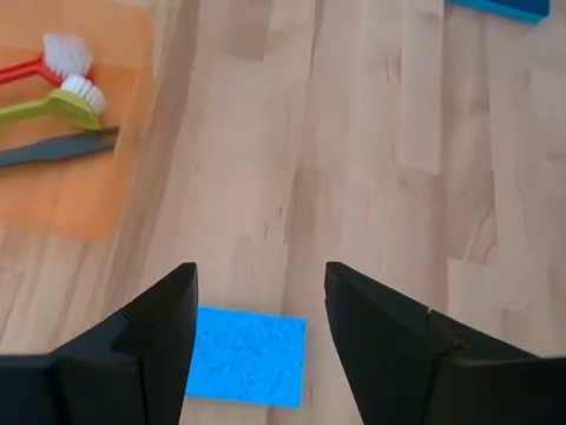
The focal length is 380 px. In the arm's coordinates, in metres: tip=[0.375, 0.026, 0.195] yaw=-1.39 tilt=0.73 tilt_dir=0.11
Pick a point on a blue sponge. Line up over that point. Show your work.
Blue sponge: pixel (248, 355)
Going straight down, the gripper lands at: (229, 335)
Offset right in the picture ≈ 0.014 m
Offset up in the picture ≈ -0.015 m
Picture right, in the arm's axes = (cos(yaw), sin(yaw)) = (cos(-1.39), sin(-1.39)) = (0.180, -0.984)
Picture up, in the arm's axes = (-sin(yaw), cos(yaw)) = (0.984, 0.180)
Move = offset right * picture right + offset up * picture up = 0.014 * (0.180, -0.984) + (-0.015) * (0.984, 0.180) = (-0.012, -0.016) m
New position = tip + move = (0.375, 0.026) + (-0.012, -0.016) = (0.363, 0.010) m
Length of the move = sqrt((-0.012)^2 + (-0.016)^2) = 0.02000 m
Lined up before the move (within 0.02 m)? 0.02000 >= 0.02, so no
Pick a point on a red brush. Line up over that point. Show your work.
Red brush: pixel (65, 60)
Going straight down, the gripper lands at: (229, 335)
Offset right in the picture ≈ -0.139 m
Offset up in the picture ≈ 0.214 m
Picture right, in the arm's axes = (cos(yaw), sin(yaw)) = (cos(-1.39), sin(-1.39)) = (0.180, -0.984)
Picture up, in the arm's axes = (-sin(yaw), cos(yaw)) = (0.984, 0.180)
Move = offset right * picture right + offset up * picture up = -0.139 * (0.180, -0.984) + 0.214 * (0.984, 0.180) = (0.186, 0.175) m
New position = tip + move = (0.375, 0.026) + (0.186, 0.175) = (0.561, 0.201) m
Length of the move = sqrt(0.186^2 + 0.175^2) = 0.255 m
Lined up before the move (within 0.02 m)? 0.255 >= 0.02, so no
